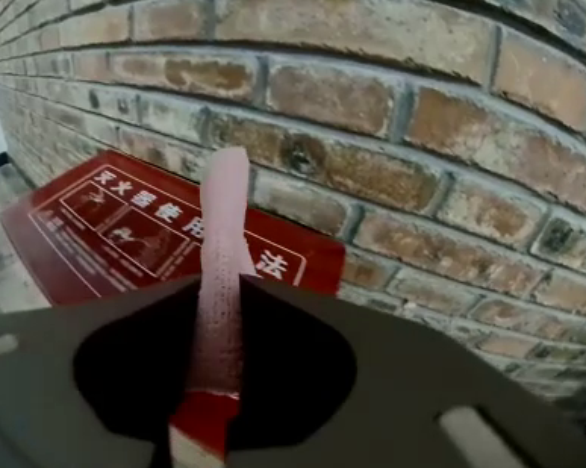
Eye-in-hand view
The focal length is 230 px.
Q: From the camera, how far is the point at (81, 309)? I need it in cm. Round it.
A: 5 centimeters.
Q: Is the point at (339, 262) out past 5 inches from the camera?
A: Yes.
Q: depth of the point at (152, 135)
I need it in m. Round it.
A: 0.25 meters.
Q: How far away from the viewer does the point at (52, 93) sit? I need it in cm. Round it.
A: 25 centimeters.
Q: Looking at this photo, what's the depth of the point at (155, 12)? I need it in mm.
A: 137 millimeters.
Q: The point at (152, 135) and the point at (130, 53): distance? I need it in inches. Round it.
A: 5 inches.
